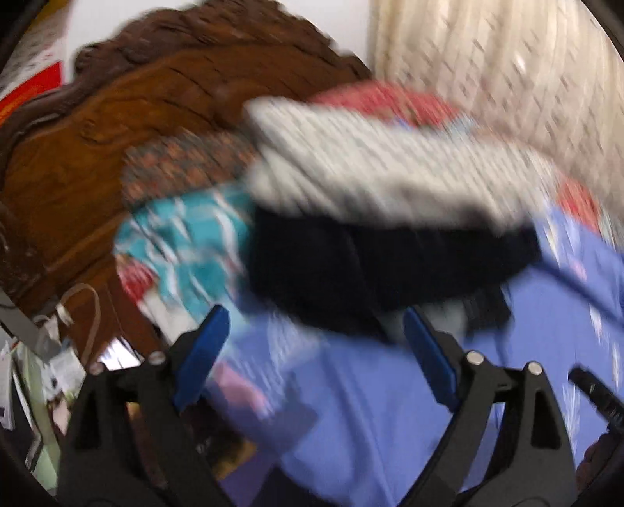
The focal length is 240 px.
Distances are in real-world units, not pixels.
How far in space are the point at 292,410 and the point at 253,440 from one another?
67mm

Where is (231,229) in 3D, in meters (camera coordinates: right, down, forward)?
(-0.122, -0.027, 0.339)

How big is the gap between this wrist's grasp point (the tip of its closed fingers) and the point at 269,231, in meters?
0.145

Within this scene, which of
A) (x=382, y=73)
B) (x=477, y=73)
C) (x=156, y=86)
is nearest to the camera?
(x=156, y=86)

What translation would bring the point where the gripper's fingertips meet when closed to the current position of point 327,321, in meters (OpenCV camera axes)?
(0.019, 0.071, 0.208)

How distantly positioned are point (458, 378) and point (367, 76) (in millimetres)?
1449

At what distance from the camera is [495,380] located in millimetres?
56

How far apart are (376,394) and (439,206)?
0.827 feet

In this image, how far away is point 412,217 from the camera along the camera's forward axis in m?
0.263

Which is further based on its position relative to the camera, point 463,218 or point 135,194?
point 135,194

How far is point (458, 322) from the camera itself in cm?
29.0

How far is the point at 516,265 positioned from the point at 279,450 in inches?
16.62

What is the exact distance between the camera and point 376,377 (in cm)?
28.8

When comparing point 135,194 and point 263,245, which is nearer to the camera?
point 263,245

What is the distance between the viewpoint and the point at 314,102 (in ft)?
2.325

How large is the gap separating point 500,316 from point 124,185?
76.7 cm

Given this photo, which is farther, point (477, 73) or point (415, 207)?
point (477, 73)

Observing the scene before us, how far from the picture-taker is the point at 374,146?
0.892 ft

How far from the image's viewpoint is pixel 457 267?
26.9 cm

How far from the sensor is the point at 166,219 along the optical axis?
355 millimetres

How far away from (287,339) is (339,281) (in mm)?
133

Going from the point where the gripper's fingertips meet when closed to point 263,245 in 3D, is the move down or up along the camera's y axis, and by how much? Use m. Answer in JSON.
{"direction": "up", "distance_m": 0.038}

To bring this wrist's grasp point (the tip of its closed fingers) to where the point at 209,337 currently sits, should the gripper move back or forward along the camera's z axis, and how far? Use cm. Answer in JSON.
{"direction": "back", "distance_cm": 3.9}

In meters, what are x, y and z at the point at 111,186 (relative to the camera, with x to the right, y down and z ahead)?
(-0.481, -0.146, 0.404)

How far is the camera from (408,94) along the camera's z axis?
2.179ft

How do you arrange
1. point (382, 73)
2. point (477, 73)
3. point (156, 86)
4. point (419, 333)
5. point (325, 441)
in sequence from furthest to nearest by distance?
point (382, 73) → point (477, 73) → point (156, 86) → point (325, 441) → point (419, 333)

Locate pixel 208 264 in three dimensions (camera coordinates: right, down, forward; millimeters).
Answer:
(-161, 24, 341)
